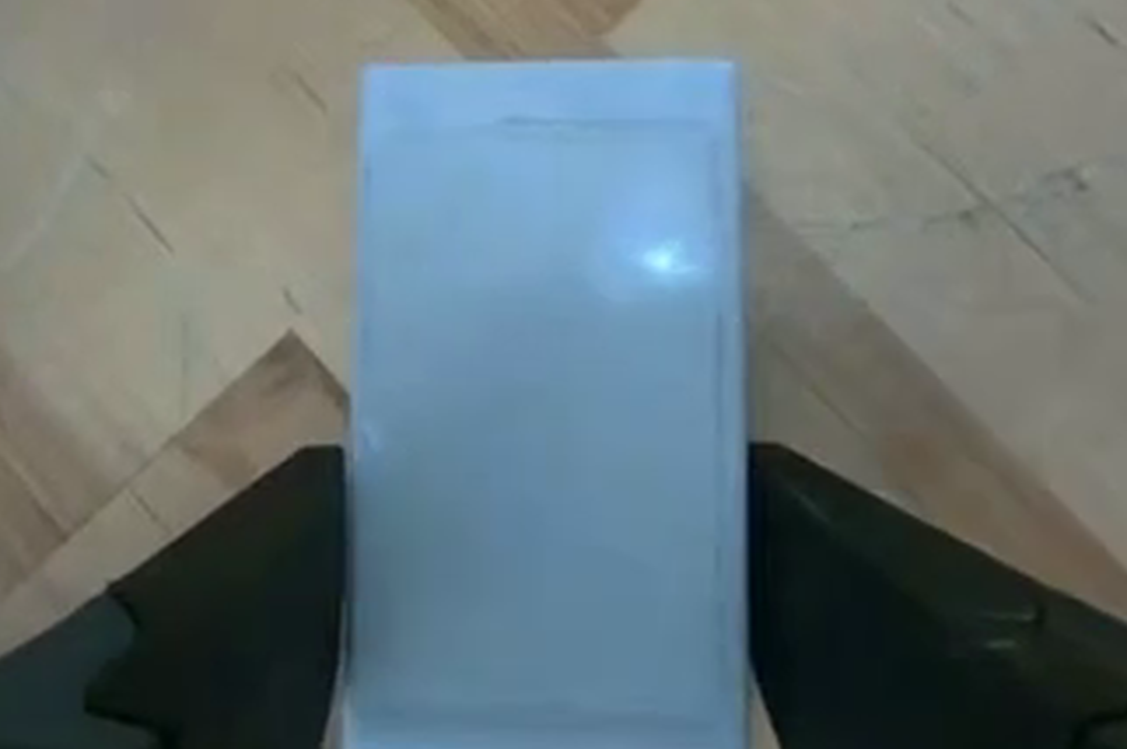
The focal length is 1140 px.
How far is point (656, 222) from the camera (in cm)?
9.4
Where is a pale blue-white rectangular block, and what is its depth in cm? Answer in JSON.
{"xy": [547, 351], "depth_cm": 9.5}
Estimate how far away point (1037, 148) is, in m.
0.103
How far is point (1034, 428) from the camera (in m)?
0.100
